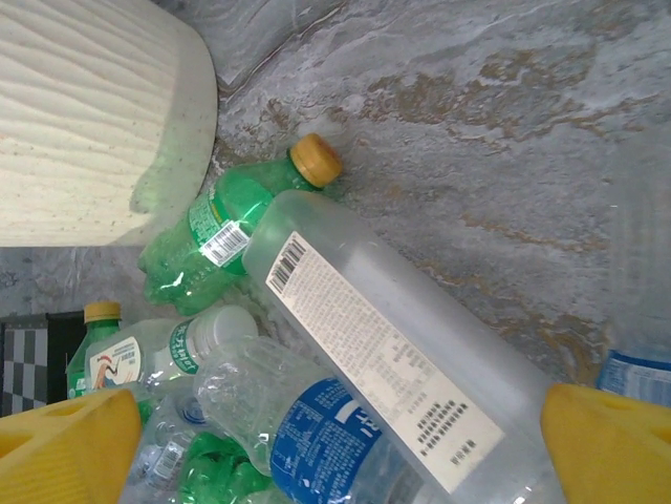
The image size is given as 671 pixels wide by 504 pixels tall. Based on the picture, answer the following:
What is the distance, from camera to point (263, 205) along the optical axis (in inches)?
9.41

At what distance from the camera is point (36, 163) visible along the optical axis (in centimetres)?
25.1

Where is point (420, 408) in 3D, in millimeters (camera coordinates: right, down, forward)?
(32, 59, 155)

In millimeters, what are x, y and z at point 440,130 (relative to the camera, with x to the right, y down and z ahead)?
(56, -65, 219)

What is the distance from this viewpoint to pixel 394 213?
23.4 centimetres

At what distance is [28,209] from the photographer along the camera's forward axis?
10.63 inches

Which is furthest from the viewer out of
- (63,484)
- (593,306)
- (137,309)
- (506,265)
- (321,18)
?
(137,309)

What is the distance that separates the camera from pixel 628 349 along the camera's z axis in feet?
0.54

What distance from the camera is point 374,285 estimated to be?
177 mm

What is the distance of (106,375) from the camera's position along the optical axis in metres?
0.31

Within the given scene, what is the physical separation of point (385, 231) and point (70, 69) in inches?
8.50

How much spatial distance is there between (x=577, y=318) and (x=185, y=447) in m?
0.25

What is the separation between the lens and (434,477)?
0.495ft

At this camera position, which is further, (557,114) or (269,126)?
(269,126)

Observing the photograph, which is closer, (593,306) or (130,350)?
(593,306)

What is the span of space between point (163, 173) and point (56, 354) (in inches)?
11.25

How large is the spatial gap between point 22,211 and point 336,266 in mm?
227

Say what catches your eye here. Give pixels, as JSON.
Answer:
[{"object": "clear bottle", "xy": [367, 336]}]
